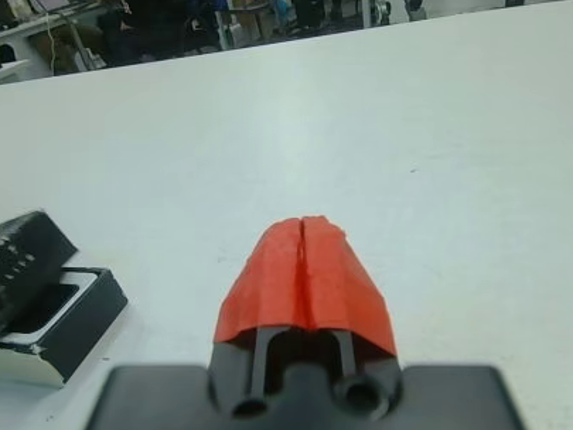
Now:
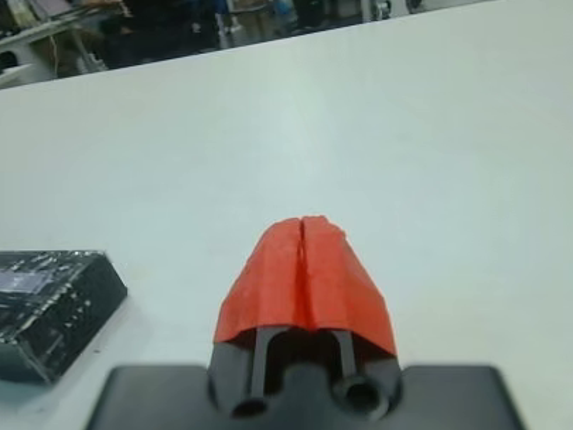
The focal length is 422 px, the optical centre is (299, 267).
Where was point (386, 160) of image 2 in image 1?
[389, 169]
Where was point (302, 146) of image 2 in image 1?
[303, 152]
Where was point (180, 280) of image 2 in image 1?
[181, 288]
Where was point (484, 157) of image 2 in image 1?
[487, 169]
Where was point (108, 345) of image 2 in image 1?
[108, 354]
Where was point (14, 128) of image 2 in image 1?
[12, 124]
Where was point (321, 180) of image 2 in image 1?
[324, 188]
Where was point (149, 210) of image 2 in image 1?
[149, 214]
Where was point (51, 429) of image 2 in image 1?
out of view
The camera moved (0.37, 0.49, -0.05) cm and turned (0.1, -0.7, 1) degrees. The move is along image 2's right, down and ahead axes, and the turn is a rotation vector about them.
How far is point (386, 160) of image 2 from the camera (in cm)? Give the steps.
Match in image 1: (389, 169)
Lens distortion: small
With the camera's turn undone = (389, 169) rotated by (-0.1, 0.7, -1) degrees = (393, 168)
Parallax in y = 168 - 160 = 8 px, too small to triangulate
Depth by eye ≈ 26.2 cm
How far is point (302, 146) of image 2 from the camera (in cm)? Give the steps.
Match in image 1: (303, 152)
Lens distortion: small
With the camera's turn undone = (303, 152) rotated by (-0.1, 0.7, -1) degrees = (306, 153)
Parallax in y = 153 - 146 = 7 px, too small to triangulate
Depth by eye ≈ 30.8 cm
